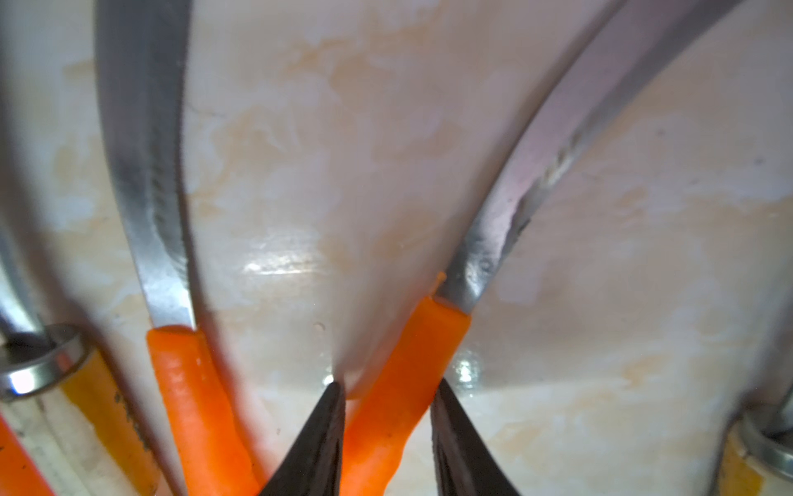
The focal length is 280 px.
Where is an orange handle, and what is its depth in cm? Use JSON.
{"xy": [392, 408], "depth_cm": 8.1}
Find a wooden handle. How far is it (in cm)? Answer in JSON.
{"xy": [89, 388], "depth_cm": 8.3}
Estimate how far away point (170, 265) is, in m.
0.074
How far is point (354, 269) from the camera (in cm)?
7.6
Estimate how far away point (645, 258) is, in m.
0.072
